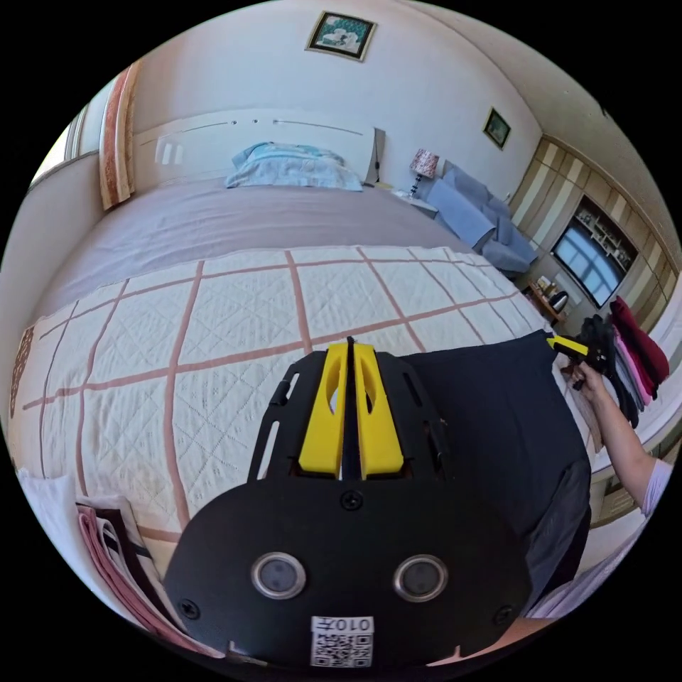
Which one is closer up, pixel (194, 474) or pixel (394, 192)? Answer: Pixel (194, 474) sits closer.
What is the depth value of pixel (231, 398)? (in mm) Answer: It's about 218 mm away.
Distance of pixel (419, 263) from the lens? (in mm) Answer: Depth: 547 mm.
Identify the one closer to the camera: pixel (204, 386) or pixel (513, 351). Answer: Pixel (204, 386) is closest.
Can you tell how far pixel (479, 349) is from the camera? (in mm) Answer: I'd estimate 372 mm.
